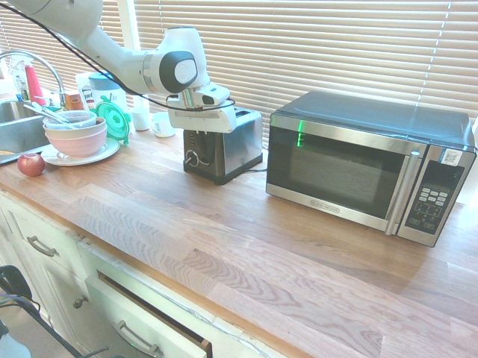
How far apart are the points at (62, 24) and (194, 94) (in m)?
0.313
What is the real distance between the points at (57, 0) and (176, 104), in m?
0.389
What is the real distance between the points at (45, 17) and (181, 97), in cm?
33.7
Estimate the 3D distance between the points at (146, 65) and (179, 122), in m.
0.219
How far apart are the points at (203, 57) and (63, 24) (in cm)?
31.1
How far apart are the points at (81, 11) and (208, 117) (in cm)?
36.7
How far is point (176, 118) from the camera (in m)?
0.806
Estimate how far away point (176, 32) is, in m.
0.632
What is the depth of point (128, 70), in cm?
63.6
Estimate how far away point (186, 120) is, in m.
0.794
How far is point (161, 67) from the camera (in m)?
0.592
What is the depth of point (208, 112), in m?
0.749
